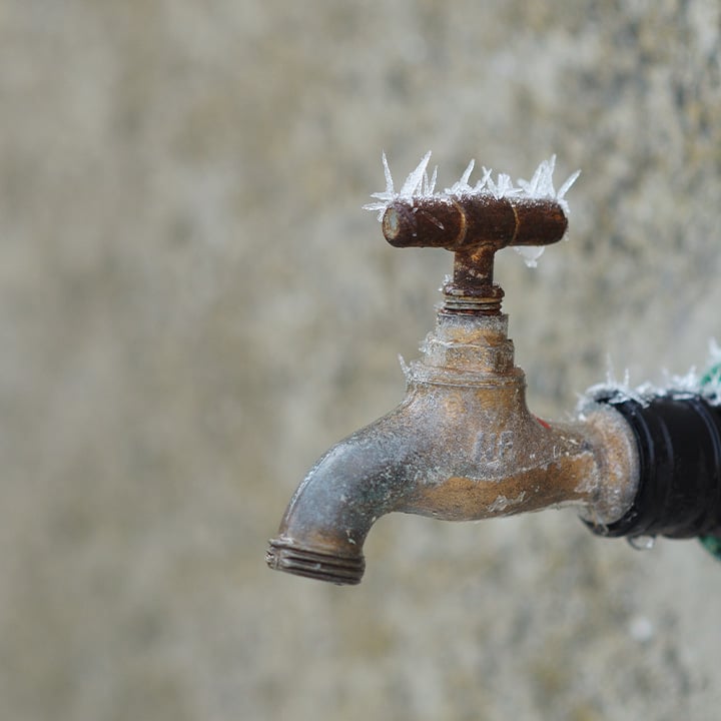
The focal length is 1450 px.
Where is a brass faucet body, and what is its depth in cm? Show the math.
Position in the image: (459, 414)
Endpoints: (356, 582), (558, 203)
Size in the image = sqrt((558 - 356)^2 + (582 - 203)^2) = 429 px
Actual size: about 11.7 cm
Depth = focal length * actual size / size in the image = 1450 * 11.7 / 429 = 39.5 cm
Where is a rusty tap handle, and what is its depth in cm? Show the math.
Position in the image: (473, 233)
Endpoints: (383, 231), (565, 231)
Size in the image = 565 - 383 = 182 px
Actual size: about 4.8 cm
Depth = focal length * actual size / size in the image = 1450 * 4.8 / 182 = 38.2 cm
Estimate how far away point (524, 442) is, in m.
0.404
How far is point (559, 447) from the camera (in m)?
0.415
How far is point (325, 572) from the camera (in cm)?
36.2
